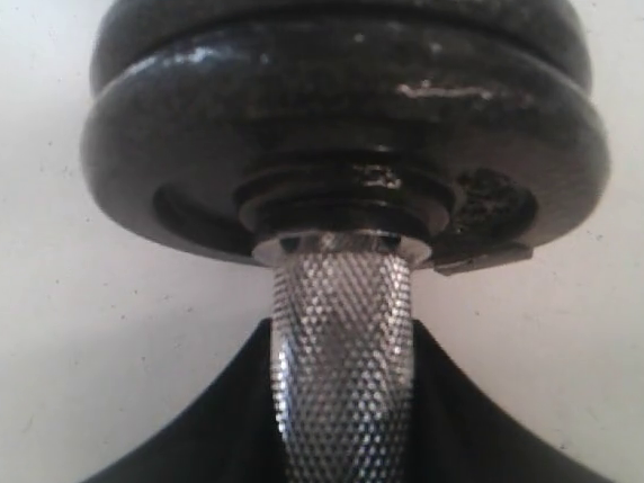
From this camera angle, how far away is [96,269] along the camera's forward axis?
0.167m

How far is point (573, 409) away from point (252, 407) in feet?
0.320

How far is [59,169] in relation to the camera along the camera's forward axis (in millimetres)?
175

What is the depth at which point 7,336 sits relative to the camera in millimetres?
168

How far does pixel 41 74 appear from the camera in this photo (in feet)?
0.605

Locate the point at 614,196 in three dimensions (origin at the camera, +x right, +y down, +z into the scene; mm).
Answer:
(82, -13, 155)

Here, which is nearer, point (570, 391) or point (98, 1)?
point (570, 391)

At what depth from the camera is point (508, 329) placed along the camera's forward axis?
15.0 centimetres

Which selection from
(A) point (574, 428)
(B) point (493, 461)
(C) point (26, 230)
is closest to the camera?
(B) point (493, 461)

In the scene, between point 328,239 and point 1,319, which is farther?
point 1,319

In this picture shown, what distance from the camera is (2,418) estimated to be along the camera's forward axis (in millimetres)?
163

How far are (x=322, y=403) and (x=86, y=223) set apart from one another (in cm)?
11.4

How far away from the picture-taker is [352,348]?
8.6cm

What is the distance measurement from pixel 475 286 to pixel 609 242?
38 mm

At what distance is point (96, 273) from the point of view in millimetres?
167

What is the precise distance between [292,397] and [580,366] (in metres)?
0.092

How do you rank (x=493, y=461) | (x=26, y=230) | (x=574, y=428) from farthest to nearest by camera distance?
(x=26, y=230) → (x=574, y=428) → (x=493, y=461)

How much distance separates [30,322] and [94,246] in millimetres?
28

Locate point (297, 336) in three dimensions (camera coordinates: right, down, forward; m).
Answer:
(-0.004, 0.015, 0.088)

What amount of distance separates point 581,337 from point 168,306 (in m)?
0.113

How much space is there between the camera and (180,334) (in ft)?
0.523

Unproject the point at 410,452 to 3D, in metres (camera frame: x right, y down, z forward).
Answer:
(0.014, 0.033, 0.089)

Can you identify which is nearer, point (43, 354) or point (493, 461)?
point (493, 461)
